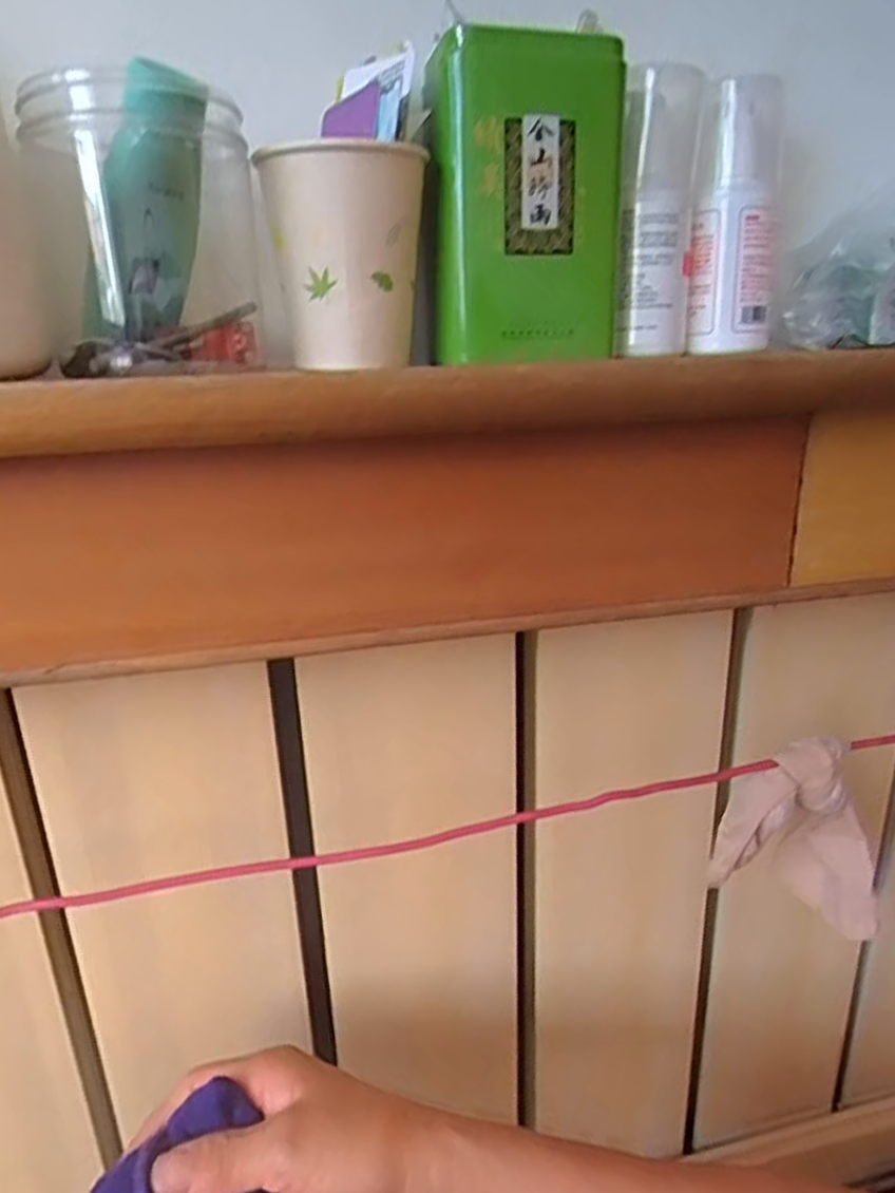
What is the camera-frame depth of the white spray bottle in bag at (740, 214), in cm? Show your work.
Edge pixels: (745, 74), (728, 354)
Physical span across the view ~ 13.6 cm
Span in the image = sqrt((745 - 728)**2 + (354 - 74)**2) = 281 px
Focal length ~ 750 px
Depth = focal length * physical span / span in the image = 750 * 13.6 / 281 = 36.3 cm
